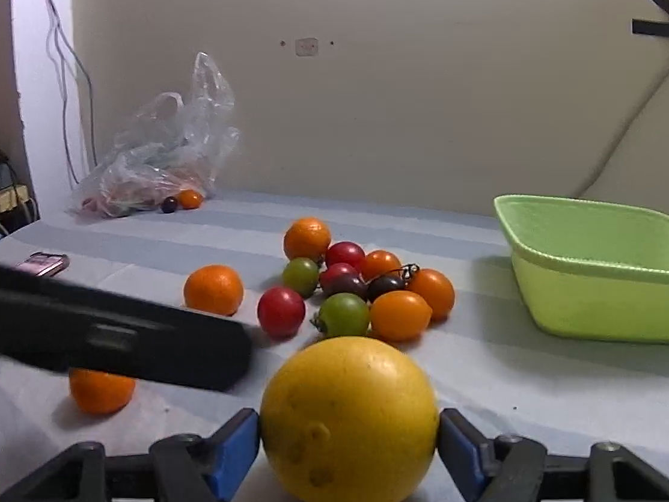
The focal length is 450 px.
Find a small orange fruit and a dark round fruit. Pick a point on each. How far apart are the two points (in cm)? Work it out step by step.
Small orange fruit: at (214, 287), depth ≈ 28.0 cm
Dark round fruit: at (388, 282), depth ≈ 27.6 cm
Difference across the image ≈ 11.1 cm
Depth difference = 28.0 - 27.6 = 0.4 cm
Distance = √(difference across the image² + depth difference²) = √(11.1² + 0.4²) = 11.1 cm
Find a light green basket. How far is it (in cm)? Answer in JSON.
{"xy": [605, 271], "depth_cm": 20.2}
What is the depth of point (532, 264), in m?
0.225
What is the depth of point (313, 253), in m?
0.318
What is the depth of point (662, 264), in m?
0.312
